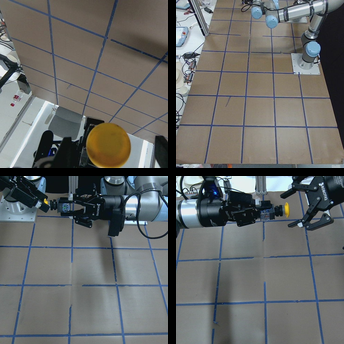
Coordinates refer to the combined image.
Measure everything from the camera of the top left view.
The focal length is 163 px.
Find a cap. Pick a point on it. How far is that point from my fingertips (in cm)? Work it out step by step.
Where the fingertips would meet: pixel (112, 142), depth ≈ 16.0 cm
Cap: pixel (108, 144), depth ≈ 14.5 cm
Ahead = object depth - fingertip depth = 14.5 - 16.0 = -1.5 cm
Right of the fingertips ≈ -0.4 cm
Down from the fingertips ≈ -0.4 cm
Straight-line distance = sqrt(ahead^2 + right^2 + down^2) = sqrt((-1.5)^2 + (-0.4)^2 + (-0.4)^2) = 1.6 cm
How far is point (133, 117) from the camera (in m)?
1.158
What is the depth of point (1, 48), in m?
1.116
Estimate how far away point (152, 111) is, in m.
1.010
